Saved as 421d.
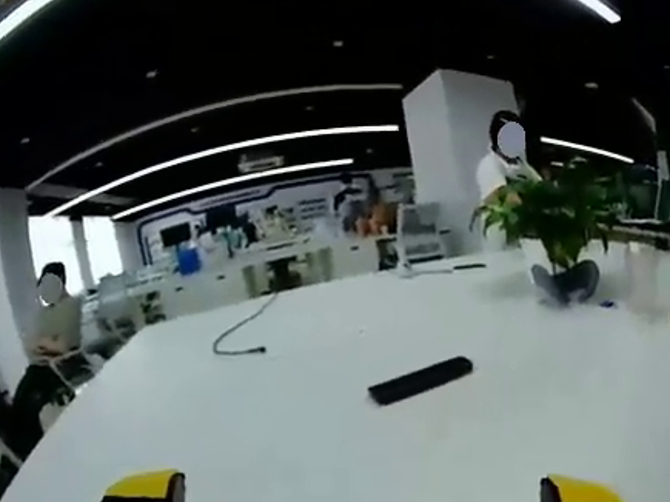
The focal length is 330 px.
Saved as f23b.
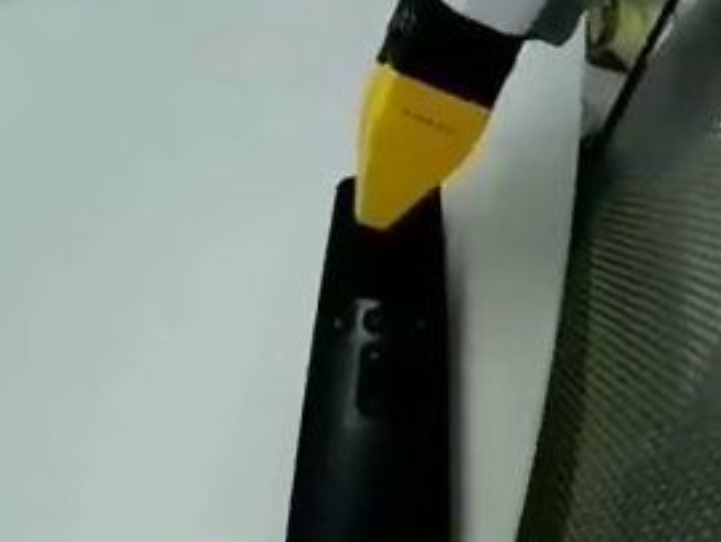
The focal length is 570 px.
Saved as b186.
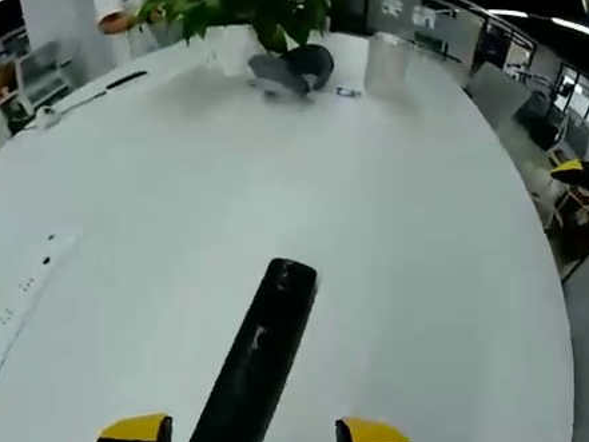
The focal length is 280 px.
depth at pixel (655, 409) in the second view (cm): 14
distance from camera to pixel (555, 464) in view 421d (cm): 20
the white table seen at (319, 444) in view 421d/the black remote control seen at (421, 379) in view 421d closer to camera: white table
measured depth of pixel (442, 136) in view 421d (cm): 301
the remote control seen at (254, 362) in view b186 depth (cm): 16
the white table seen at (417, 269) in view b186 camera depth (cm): 24
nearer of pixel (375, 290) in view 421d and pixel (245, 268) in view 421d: pixel (375, 290) in view 421d
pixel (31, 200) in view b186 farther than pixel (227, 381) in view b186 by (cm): 12
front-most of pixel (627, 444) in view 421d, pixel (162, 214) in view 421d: pixel (627, 444) in view 421d
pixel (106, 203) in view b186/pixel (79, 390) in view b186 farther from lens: pixel (106, 203) in view b186
